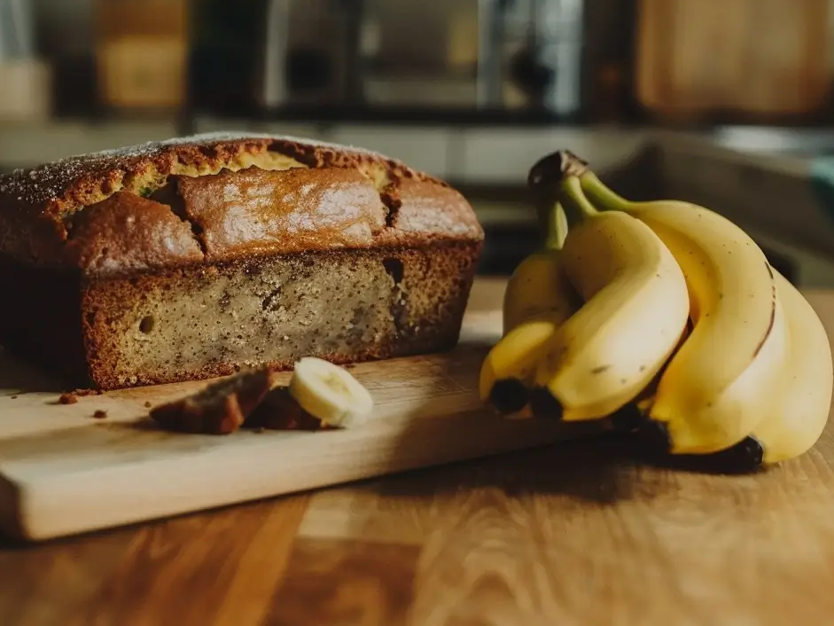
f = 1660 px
[request] Measure how far the bunch of bananas located at [658, 326] and the wooden container located at [142, 47] are from each other. (in cm) Leave out the unit.
[reply] 131.2
[request] The banana bread loaf located at [216, 259] to the ripe yellow banana located at [720, 320], how far in cm? Leave out the unit.
[reply] 24.7
[request] What depth does the camera see the bunch of bananas located at [658, 326] at in cm? Leave out the unit.
[reply] 72.1
